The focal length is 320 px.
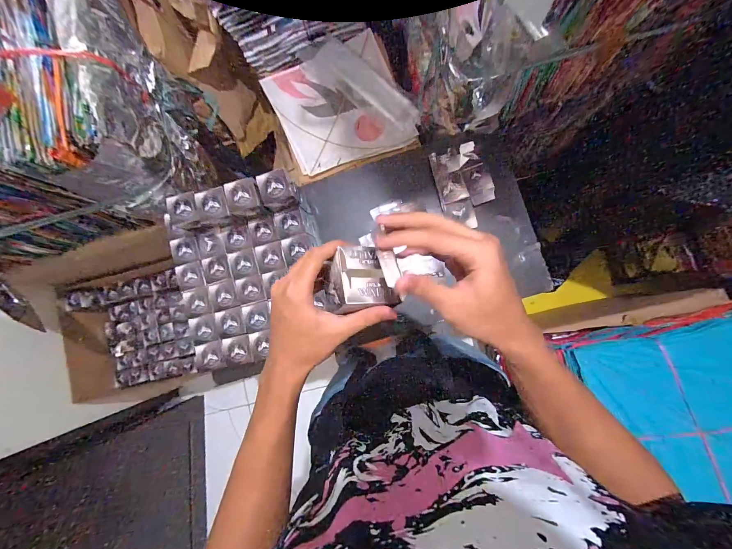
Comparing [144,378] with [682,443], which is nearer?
[682,443]

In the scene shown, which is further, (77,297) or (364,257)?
(77,297)

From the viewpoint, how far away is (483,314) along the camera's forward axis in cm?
25.8

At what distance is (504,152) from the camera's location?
0.684 meters

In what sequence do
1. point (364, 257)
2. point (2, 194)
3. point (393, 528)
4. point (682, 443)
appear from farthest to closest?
1. point (682, 443)
2. point (2, 194)
3. point (364, 257)
4. point (393, 528)

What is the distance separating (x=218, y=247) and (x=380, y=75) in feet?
2.067

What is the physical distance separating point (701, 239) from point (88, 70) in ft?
4.967

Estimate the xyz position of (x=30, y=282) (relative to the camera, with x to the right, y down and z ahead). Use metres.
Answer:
(-0.911, 0.022, 0.859)

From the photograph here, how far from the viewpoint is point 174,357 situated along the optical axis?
1.176 metres

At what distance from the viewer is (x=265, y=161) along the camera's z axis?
1.200 metres

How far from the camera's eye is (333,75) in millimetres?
884

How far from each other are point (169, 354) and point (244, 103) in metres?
0.936

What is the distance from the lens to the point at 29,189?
526 mm

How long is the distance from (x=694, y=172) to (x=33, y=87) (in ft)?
4.924

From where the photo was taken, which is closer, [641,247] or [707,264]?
[707,264]

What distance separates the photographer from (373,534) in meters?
0.199

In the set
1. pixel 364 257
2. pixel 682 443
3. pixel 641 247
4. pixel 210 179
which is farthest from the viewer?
pixel 641 247

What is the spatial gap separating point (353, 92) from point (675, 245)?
1.108m

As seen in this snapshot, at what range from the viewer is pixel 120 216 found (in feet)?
2.210

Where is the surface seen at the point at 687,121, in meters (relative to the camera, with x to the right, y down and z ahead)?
(0.899, -0.428, 0.885)

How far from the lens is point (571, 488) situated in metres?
0.199

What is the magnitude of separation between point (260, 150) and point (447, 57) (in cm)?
77.1

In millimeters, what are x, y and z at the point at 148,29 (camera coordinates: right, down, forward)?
(-547, -615, 796)
